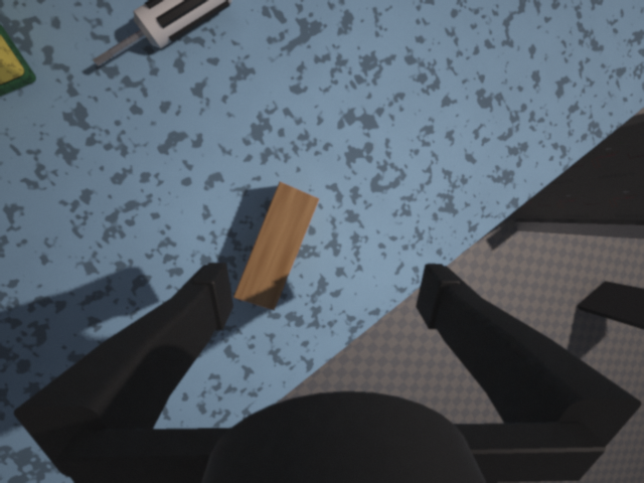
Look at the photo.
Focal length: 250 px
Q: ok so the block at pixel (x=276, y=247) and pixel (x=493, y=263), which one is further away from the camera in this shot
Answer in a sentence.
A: Checking the block at pixel (x=276, y=247) against pixel (x=493, y=263), the farther from the camera turns out to be pixel (x=493, y=263).
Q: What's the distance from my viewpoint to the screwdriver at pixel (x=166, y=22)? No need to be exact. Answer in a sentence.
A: Measured from the camera, the screwdriver at pixel (x=166, y=22) is 0.13 meters away.
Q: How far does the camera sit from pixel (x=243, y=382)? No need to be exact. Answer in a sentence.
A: Pixel (x=243, y=382) is at a depth of 0.18 meters.
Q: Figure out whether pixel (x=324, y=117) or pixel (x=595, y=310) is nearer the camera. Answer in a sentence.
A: Between pixel (x=595, y=310) and pixel (x=324, y=117), the one closer to the camera is pixel (x=324, y=117).
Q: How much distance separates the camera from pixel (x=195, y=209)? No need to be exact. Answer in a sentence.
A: Relative to the camera, pixel (x=195, y=209) sits at a depth of 0.16 meters.
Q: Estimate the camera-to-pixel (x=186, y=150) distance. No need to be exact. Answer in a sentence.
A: Pixel (x=186, y=150) is at a depth of 0.16 meters.
